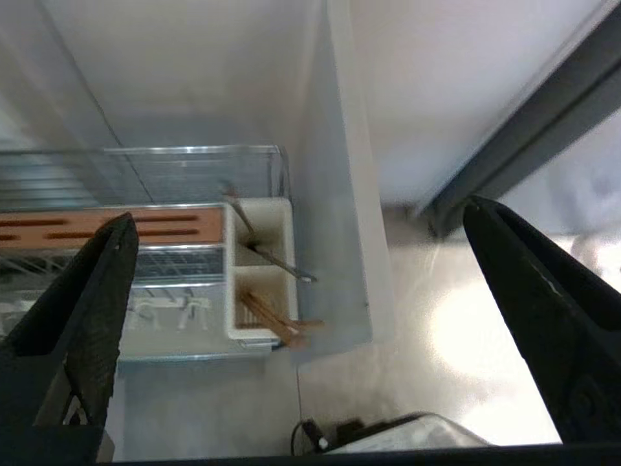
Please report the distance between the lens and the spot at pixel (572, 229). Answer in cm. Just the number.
106.1
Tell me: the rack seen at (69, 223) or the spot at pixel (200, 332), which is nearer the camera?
rack seen at (69, 223)
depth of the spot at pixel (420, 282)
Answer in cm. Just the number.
110.1
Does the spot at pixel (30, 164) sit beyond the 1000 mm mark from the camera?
No
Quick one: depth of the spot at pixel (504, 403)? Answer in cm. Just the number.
103.6
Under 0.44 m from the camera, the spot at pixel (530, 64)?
No
